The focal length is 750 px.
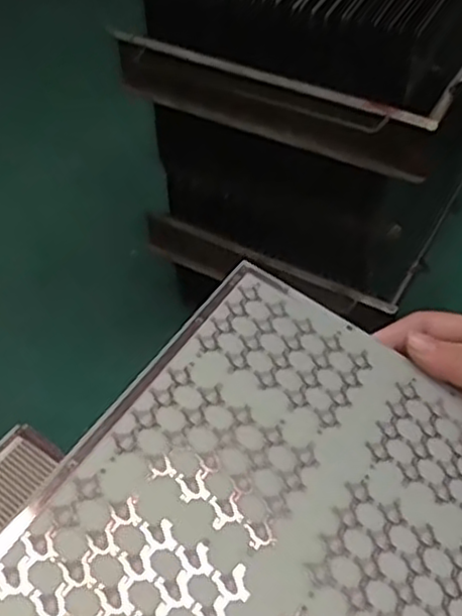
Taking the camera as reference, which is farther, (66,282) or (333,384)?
(66,282)

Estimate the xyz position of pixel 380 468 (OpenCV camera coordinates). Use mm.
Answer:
(66, 71, 332)

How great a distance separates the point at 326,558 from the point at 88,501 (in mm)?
95

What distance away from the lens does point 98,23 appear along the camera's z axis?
1918 millimetres

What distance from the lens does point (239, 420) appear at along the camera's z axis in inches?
12.73

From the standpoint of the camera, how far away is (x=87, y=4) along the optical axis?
190.8 centimetres

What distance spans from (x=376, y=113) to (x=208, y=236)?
0.389 meters

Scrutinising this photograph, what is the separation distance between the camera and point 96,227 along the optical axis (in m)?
1.498

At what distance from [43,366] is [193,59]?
81.7 centimetres

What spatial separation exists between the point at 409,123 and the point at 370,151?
0.241 feet

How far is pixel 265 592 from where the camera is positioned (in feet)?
0.908

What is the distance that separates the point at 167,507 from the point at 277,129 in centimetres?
68.2

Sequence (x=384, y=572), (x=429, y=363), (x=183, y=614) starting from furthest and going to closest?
(x=429, y=363) → (x=384, y=572) → (x=183, y=614)

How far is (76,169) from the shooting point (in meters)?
1.524

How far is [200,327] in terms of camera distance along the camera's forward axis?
355mm

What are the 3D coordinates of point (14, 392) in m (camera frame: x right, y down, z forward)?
(-0.431, 0.169, 1.481)

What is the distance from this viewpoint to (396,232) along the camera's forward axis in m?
0.963

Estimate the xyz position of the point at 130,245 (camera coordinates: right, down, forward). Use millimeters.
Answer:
(-202, -126, 1503)

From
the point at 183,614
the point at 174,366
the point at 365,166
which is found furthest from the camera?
the point at 365,166

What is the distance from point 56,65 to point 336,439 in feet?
5.758

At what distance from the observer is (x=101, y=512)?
0.913 feet

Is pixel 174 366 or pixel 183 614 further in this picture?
pixel 174 366

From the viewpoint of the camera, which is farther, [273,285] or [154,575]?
[273,285]
